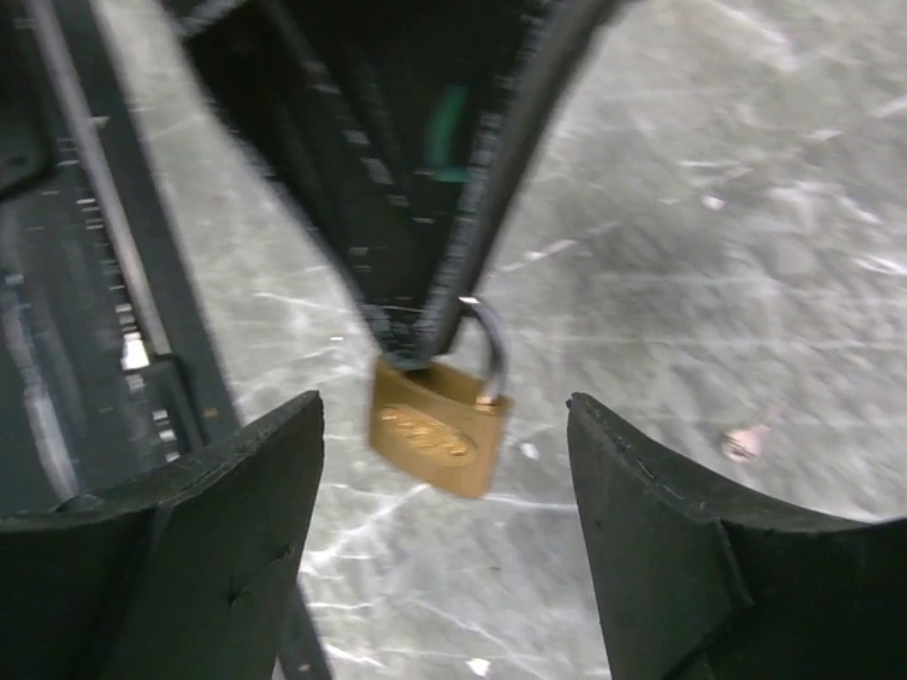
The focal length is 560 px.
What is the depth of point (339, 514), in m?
0.278
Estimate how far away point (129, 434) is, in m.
0.297
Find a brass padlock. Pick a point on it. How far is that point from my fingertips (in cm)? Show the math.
Where the fingertips would meet: at (443, 406), depth: about 14.9 cm
Brass padlock: at (435, 418), depth: about 13.6 cm
Ahead = object depth - fingertip depth = 13.6 - 14.9 = -1.3 cm
Right of the fingertips: about -0.2 cm
Down from the fingertips: about 0.1 cm
Distance = sqrt(ahead^2 + right^2 + down^2) = sqrt((-1.3)^2 + (-0.2)^2 + 0.1^2) = 1.3 cm
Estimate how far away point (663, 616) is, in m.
0.075
